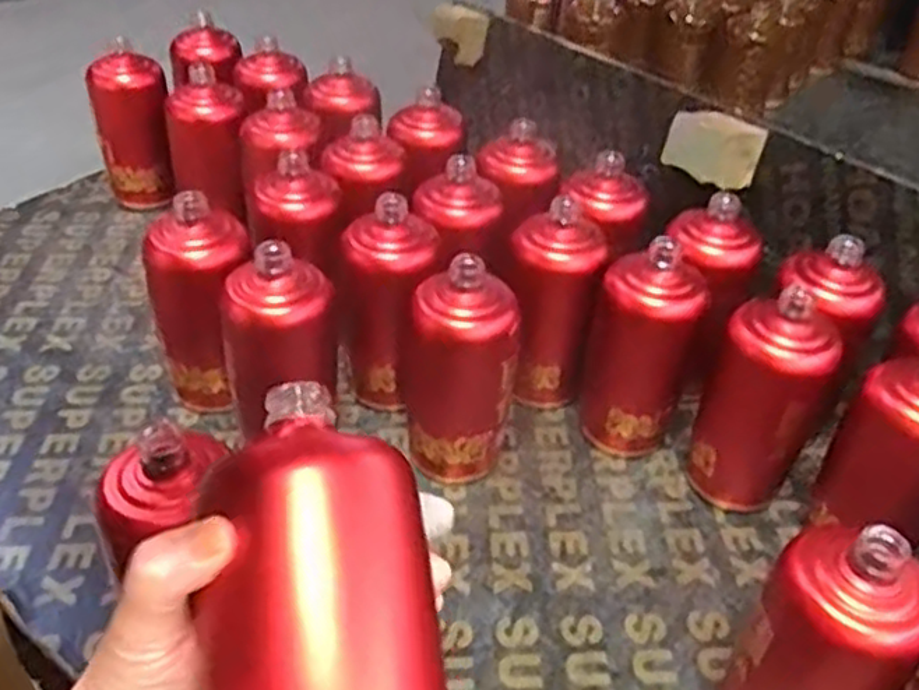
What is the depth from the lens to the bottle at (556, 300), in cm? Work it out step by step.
Edge pixels: (573, 199), (521, 403)
Real size parallel to the image plane ≈ 17.9 cm
Size in the image = sqrt((573 - 521)^2 + (403 - 199)^2) = 211 px
Focal length ≈ 850 px
Distance from the camera = focal length * real size / size in the image = 850 * 17.9 / 211 = 72.1 cm
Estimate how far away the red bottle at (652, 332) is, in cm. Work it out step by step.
Edge pixels: (673, 239), (603, 452)
Real size parallel to the image plane ≈ 18.3 cm
Size in the image = sqrt((673 - 603)^2 + (452 - 239)^2) = 224 px
Distance from the camera = focal length * real size / size in the image = 850 * 18.3 / 224 = 69.4 cm
